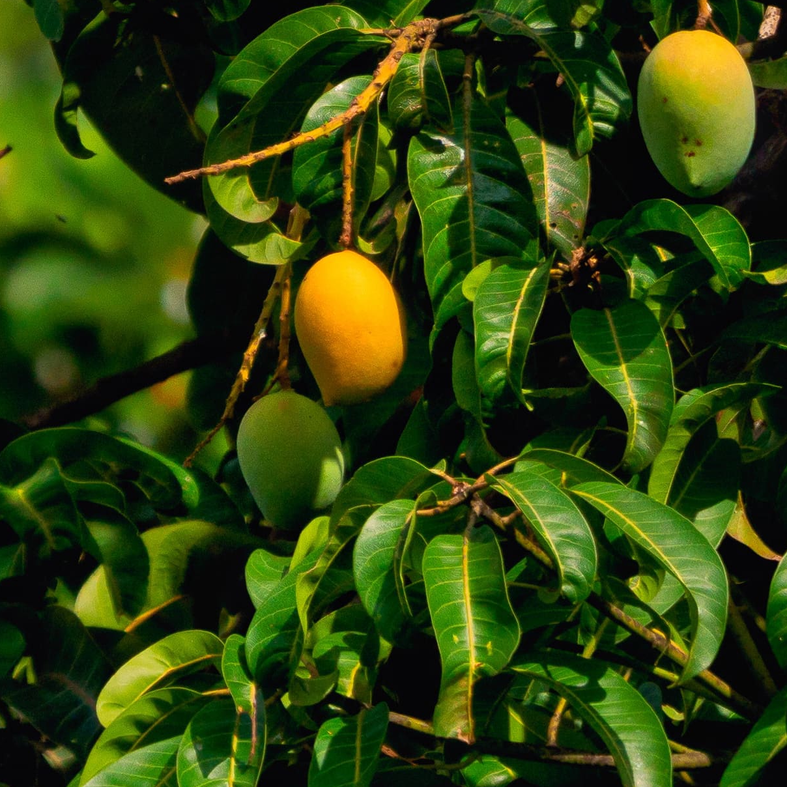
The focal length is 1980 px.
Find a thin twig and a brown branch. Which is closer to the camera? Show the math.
Thin twig: pixel (341, 118), depth ≈ 114.7 cm
Brown branch: pixel (623, 614), depth ≈ 126.3 cm
Compare the depths: 114.7 < 126.3
Closer: thin twig
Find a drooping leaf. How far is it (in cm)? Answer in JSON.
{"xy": [467, 623], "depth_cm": 114.6}
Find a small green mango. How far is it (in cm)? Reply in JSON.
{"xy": [696, 110], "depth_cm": 118.1}
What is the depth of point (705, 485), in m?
1.32
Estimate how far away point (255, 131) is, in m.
1.29
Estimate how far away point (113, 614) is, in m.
1.53
